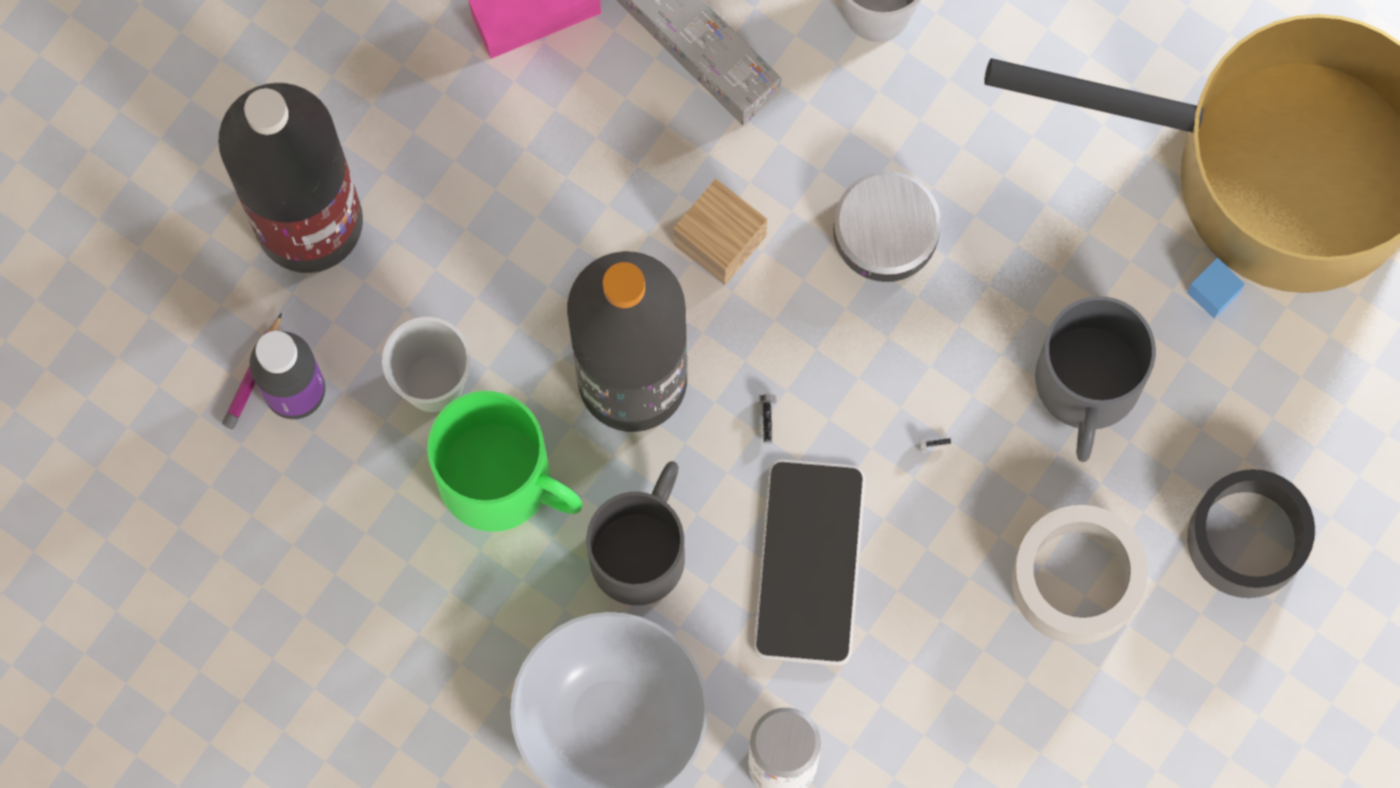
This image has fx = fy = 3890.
**Question:** camera to the phone at pixel (809, 562) distance pls
(in m) Use a full sentence.
**Answer:** From where the picture was taken, the phone at pixel (809, 562) is about 3.06 m away.

**Question:** How far into the scene is the block at pixel (720, 231), counting from the camera? (in m) Use a full sentence.
**Answer:** Along the camera's viewing axis, the block at pixel (720, 231) is 3.07 m out.

**Question:** Distance of the cup at pixel (427, 362) from the lens? (in m) Use a full sentence.
**Answer:** From the lens, the cup at pixel (427, 362) is about 3.10 m away.

**Question:** Give me the depth of the pot at pixel (1277, 148). (in m) Use a full sentence.
**Answer:** By my estimate, the pot at pixel (1277, 148) is 3.14 m from the camera.

**Question:** Could you work out the distance between the block at pixel (720, 231) and the phone at pixel (809, 562)? (in m) Use a full sentence.
**Answer:** In the real scene, the block at pixel (720, 231) and the phone at pixel (809, 562) are separated by 0.27 m, point to point.

